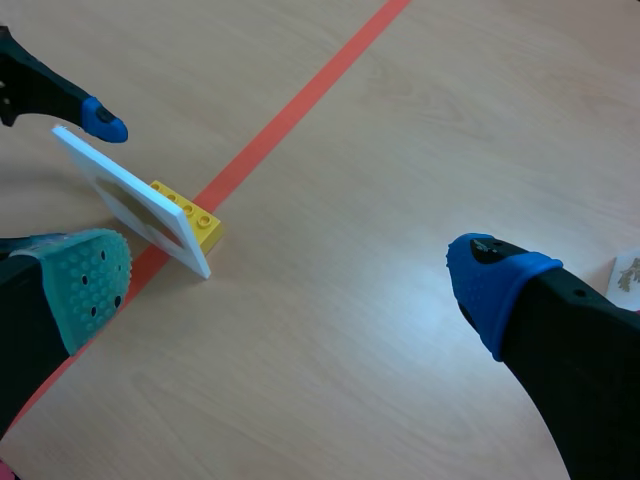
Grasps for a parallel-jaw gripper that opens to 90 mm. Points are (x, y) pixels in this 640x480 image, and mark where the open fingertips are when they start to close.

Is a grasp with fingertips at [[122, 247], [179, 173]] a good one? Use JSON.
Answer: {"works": true}

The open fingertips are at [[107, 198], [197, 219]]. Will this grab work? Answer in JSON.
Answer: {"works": false, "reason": "finger_hits_object"}

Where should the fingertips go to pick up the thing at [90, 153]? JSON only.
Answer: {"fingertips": [[110, 219], [155, 173]]}

